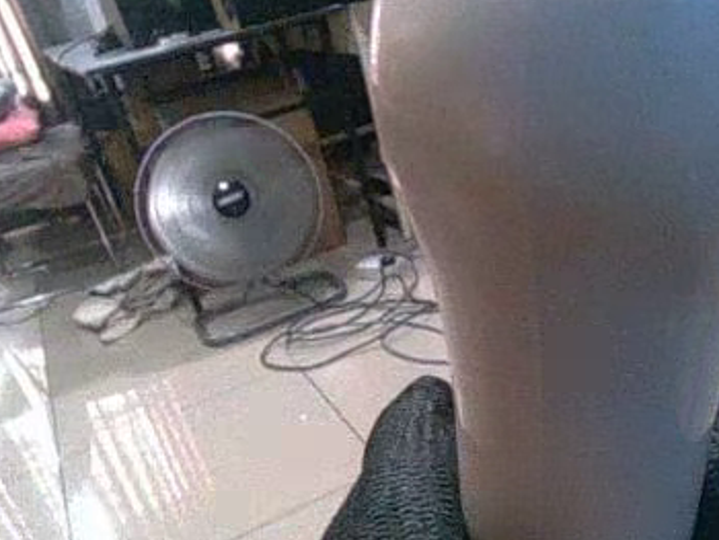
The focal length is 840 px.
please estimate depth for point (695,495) 61 millimeters.
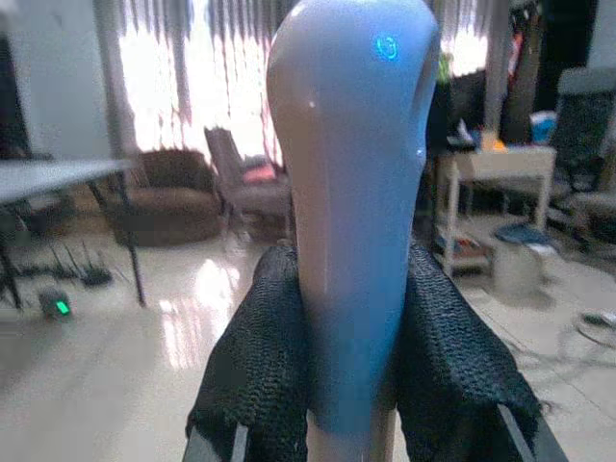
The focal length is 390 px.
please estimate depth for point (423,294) 78 millimeters.
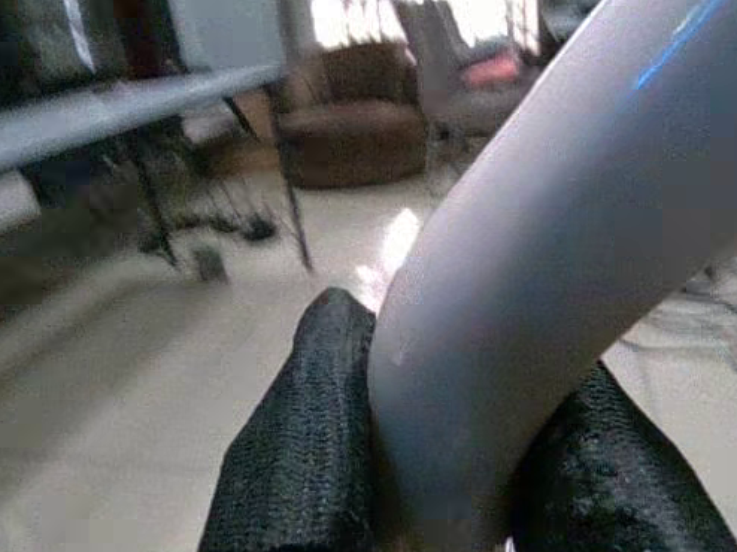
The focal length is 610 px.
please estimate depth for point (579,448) 62 millimeters.
